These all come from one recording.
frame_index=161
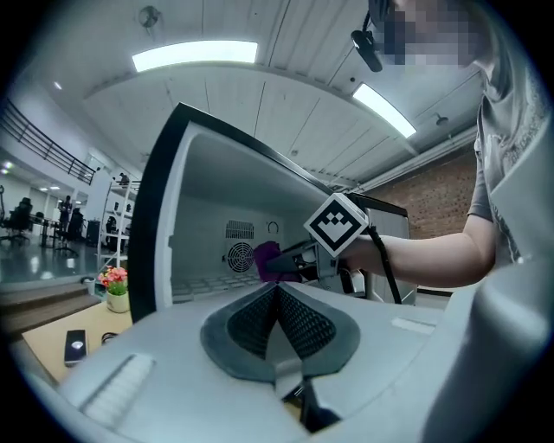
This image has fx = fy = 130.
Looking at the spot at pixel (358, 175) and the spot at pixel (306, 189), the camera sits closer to the spot at pixel (306, 189).
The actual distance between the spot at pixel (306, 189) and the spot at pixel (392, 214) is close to 39.8 centimeters.
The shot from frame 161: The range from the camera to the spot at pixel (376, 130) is 160.7 centimeters.
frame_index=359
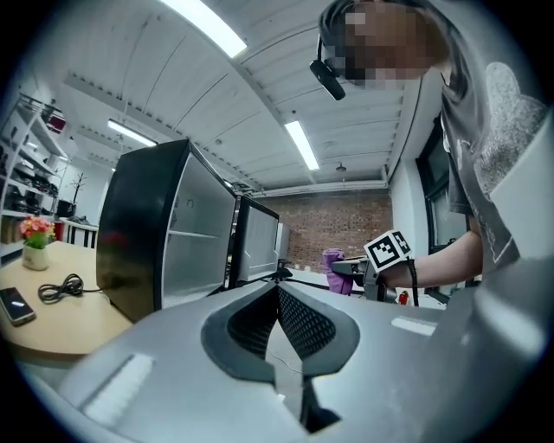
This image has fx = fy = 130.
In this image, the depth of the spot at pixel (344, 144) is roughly 205.0 centimeters.
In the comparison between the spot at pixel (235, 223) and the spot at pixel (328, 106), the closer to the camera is the spot at pixel (235, 223).
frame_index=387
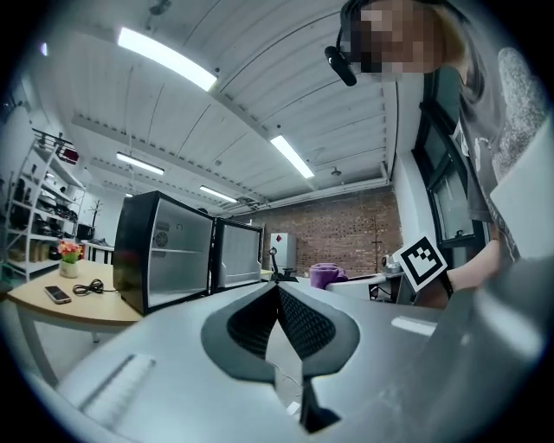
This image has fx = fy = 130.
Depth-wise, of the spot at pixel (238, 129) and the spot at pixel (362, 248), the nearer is the spot at pixel (238, 129).
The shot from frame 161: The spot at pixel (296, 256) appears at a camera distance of 21.3 centimeters.
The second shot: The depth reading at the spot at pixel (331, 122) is 166.5 centimeters.
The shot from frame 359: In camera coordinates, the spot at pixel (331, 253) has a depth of 35.3 centimeters.
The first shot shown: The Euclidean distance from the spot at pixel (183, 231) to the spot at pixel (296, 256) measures 24.4 centimeters.
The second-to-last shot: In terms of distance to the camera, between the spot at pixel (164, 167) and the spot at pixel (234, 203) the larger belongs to the spot at pixel (234, 203).
